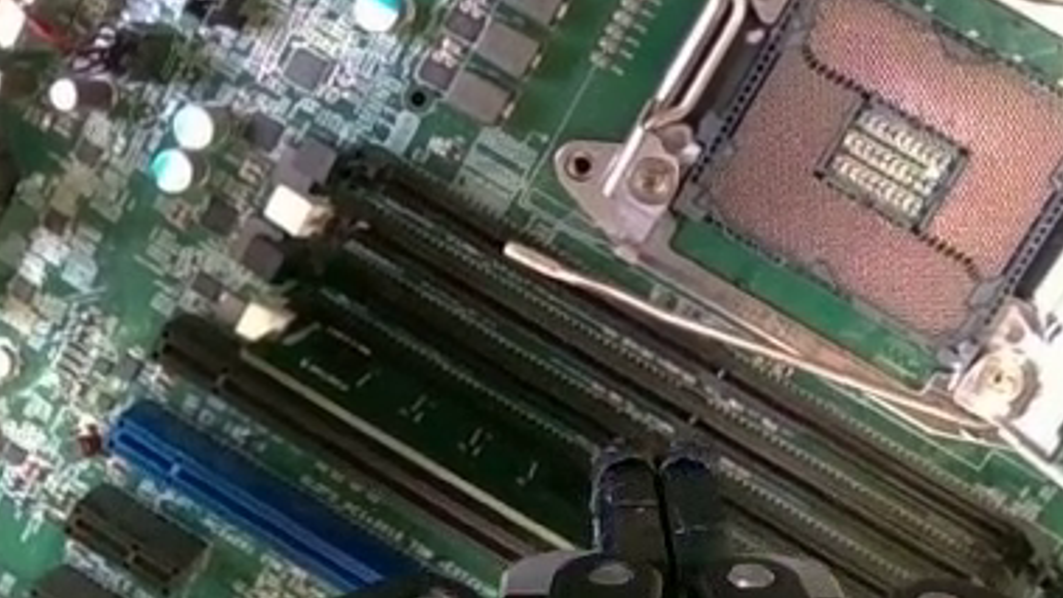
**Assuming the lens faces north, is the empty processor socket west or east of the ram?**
east

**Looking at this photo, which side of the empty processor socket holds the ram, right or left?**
left

